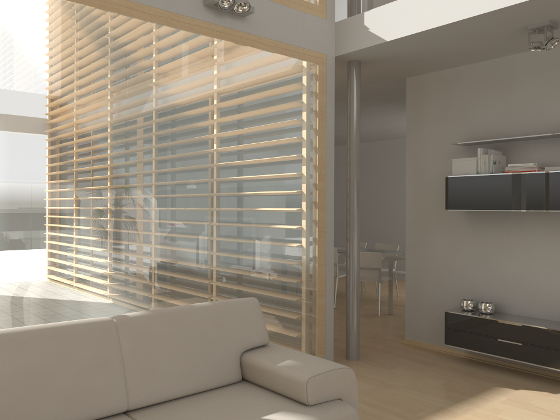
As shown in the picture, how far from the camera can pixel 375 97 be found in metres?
6.39

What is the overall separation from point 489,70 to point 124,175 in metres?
3.30

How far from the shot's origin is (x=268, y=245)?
4.20 m

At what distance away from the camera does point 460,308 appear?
481cm

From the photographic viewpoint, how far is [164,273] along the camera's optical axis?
3623mm

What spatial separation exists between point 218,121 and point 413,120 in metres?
2.33

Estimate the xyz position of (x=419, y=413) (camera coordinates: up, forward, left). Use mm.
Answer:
(-1360, 3563, -933)

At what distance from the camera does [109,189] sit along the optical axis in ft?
11.1

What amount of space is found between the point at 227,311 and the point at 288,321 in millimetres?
1463

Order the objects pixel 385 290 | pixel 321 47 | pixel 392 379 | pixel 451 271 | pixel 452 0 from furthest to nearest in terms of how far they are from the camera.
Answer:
pixel 385 290 > pixel 451 271 > pixel 321 47 > pixel 392 379 > pixel 452 0

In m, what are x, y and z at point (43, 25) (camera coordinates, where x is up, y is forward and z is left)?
(1.07, 3.11, 1.37)

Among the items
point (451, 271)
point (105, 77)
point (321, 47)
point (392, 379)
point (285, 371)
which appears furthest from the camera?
point (451, 271)

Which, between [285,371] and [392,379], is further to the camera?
[392,379]

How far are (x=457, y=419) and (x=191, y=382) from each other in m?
1.84

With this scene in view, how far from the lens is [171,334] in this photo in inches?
106

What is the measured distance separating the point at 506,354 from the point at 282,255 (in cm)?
199

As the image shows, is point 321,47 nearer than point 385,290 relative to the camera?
Yes

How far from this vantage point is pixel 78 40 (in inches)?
128

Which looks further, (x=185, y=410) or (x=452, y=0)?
(x=452, y=0)

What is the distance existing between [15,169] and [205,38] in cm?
159

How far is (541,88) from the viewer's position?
14.4 feet

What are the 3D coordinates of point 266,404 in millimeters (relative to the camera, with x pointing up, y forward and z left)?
(-933, 2564, 65)

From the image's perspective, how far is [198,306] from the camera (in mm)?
2884
